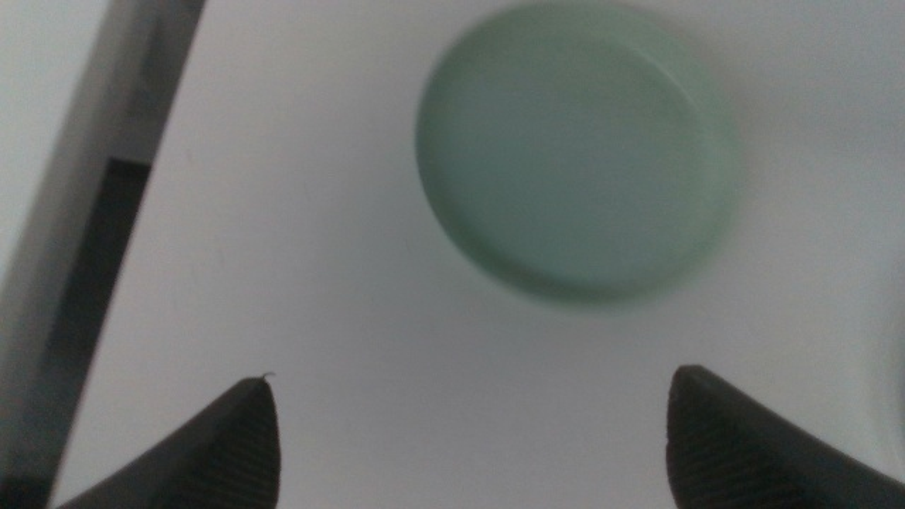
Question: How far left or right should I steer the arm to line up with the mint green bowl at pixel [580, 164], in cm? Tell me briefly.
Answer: About 7.3 centimeters to the right.

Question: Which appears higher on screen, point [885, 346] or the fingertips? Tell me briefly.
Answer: Point [885, 346] is higher in the frame.

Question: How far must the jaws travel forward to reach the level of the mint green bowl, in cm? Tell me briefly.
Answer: 27.6 centimeters forward.

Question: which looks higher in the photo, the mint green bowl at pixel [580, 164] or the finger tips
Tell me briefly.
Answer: The mint green bowl at pixel [580, 164] is higher in the photo.

